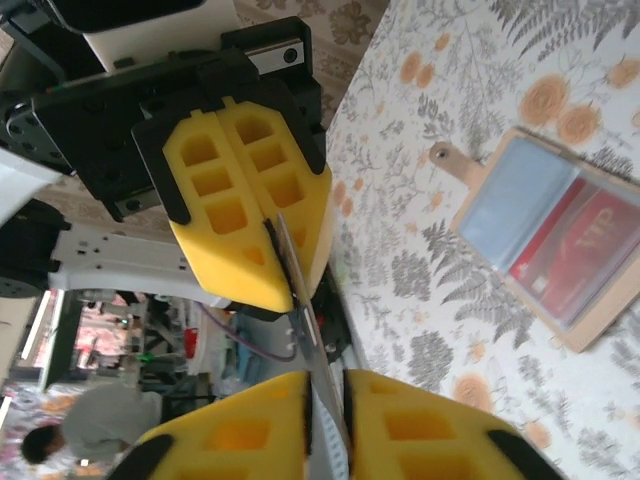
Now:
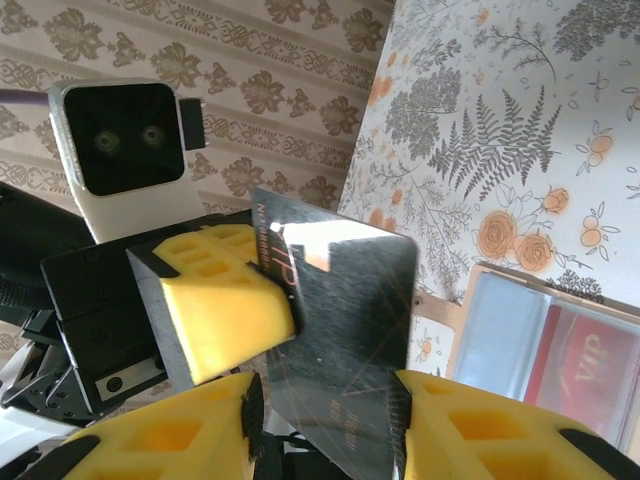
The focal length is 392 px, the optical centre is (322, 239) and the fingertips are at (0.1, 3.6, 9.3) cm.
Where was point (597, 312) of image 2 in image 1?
[621, 189]
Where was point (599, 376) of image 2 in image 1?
[599, 243]
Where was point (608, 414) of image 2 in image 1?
[593, 273]
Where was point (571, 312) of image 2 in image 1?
[595, 186]
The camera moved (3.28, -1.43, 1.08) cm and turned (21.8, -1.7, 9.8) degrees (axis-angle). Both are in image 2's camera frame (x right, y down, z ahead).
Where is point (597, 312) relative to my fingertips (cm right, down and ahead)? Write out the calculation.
Same point in image 1: (621, 189)
Lens distortion: small
Without the rotation = (621, 189) rotated by (-21.8, 1.7, -9.8) degrees = (639, 287)
Parallax in x = 639 - 597 = 42 px
Pixels from centre = 639 - 322 = 317 px
Depth = (focal length × move right - pixels from centre × move ahead) / parallax = (392 × 3.28 - 317 × 1.08) / 42 = (1285.76 - 342.36) / 42 = 943.4 / 42 = 22.5 cm
Right of the camera ≈ 16.0 cm
Down from the camera ≈ 4.3 cm
Offset = (right, down, depth) - fingertips = (16.0, 4.3, 22.5) - (0.1, 3.6, 9.3) = (15.9, 0.7, 13.2) cm
Between the fingers? no
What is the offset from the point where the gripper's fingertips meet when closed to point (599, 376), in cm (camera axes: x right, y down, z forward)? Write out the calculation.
Same point in image 1: (599, 243)
Lens distortion: small
Without the rotation = (599, 243) rotated by (-21.8, 1.7, -9.8) degrees = (643, 347)
Parallax in x = 643 - 599 = 44 px
Pixels from centre = 643 - 322 = 321 px
Depth = (focal length × move right - pixels from centre × move ahead) / parallax = (392 × 3.28 - 321 × 1.08) / 44 = (1285.76 - 346.68) / 44 = 939.08 / 44 = 21.3 cm
Right of the camera ≈ 15.2 cm
Down from the camera ≈ 7.6 cm
Offset = (right, down, depth) - fingertips = (15.2, 7.6, 21.3) - (0.1, 3.6, 9.3) = (15.1, 4.0, 12.0) cm
Between the fingers? no
